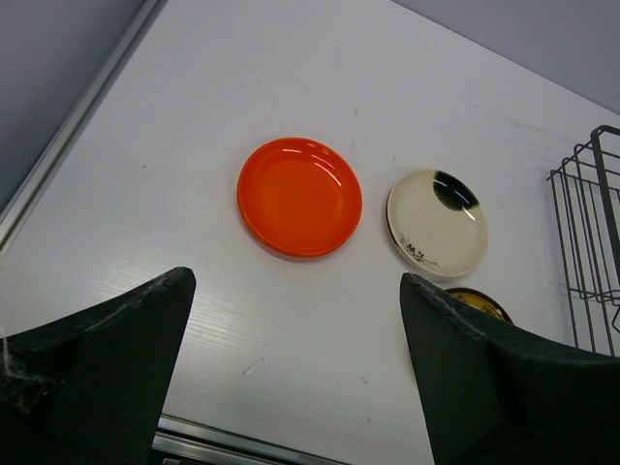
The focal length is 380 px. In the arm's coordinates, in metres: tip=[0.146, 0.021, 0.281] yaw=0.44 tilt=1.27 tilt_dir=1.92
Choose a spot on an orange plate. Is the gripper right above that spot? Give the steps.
Orange plate: at (297, 189)
Going straight down, the gripper lands at: (229, 344)
Offset right in the image ≈ 0.067 m
Offset up in the image ≈ 0.184 m
Image right, in the arm's axes = (cos(yaw), sin(yaw)) = (cos(0.44), sin(0.44)) = (0.905, 0.426)
Image up, in the arm's axes = (-sin(yaw), cos(yaw)) = (-0.426, 0.905)
Move = offset right × image right + offset up × image up = 0.067 × (0.905, 0.426) + 0.184 × (-0.426, 0.905) = (-0.018, 0.195) m
Goal = tip + move = (0.146, 0.021) + (-0.018, 0.195) = (0.128, 0.216) m
Length of the move = √((-0.018)² + 0.195²) = 0.196 m
Lined up (within 0.02 m)? 0.196 ≥ 0.02, so no
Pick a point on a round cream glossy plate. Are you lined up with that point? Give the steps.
Round cream glossy plate: at (438, 228)
Going straight down, the gripper lands at: (229, 344)
Offset right in the image ≈ 0.262 m
Offset up in the image ≈ 0.159 m
Image right, in the arm's axes = (cos(yaw), sin(yaw)) = (cos(0.44), sin(0.44)) = (0.905, 0.426)
Image up, in the arm's axes = (-sin(yaw), cos(yaw)) = (-0.426, 0.905)
Move = offset right × image right + offset up × image up = 0.262 × (0.905, 0.426) + 0.159 × (-0.426, 0.905) = (0.169, 0.256) m
Goal = tip + move = (0.146, 0.021) + (0.169, 0.256) = (0.315, 0.277) m
Length of the move = √(0.169² + 0.256²) = 0.307 m
Lined up (within 0.02 m)? 0.307 ≥ 0.02, so no
